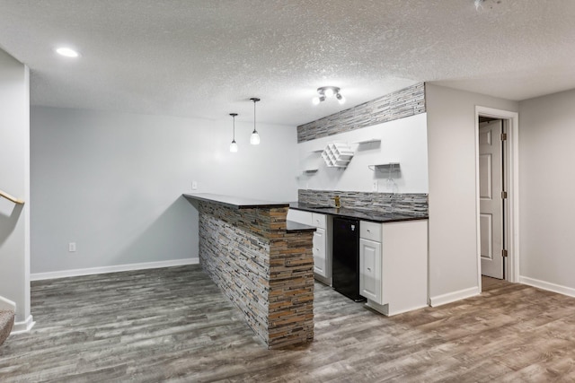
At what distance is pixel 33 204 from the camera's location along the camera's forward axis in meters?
4.18

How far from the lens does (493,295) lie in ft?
11.8

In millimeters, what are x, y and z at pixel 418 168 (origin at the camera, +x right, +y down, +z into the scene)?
(1378, -246, 3363)

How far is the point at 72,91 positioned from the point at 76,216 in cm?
176

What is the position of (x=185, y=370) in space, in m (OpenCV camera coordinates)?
(-0.68, 1.21, 2.14)

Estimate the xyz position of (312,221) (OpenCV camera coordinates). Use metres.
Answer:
(0.32, 0.38, 4.10)

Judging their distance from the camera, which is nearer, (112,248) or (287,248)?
(287,248)

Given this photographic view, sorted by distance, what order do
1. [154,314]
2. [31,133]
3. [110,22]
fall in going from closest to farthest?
[110,22], [154,314], [31,133]

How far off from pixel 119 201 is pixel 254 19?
362 cm

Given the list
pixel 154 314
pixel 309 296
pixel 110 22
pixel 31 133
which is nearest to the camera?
pixel 110 22

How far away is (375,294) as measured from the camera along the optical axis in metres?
3.06

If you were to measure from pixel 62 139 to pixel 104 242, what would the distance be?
151 centimetres

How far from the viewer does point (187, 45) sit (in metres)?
2.39

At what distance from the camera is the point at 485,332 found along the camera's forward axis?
106 inches

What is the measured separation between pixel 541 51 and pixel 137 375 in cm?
378

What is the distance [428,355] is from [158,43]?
303 centimetres

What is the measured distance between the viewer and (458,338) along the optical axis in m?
2.59

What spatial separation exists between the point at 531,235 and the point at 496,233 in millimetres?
383

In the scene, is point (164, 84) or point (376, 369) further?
point (164, 84)

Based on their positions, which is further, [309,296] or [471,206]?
[471,206]

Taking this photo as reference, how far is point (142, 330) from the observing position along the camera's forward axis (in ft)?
8.96

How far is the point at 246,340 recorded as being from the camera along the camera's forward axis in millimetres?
2555

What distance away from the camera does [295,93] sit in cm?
368
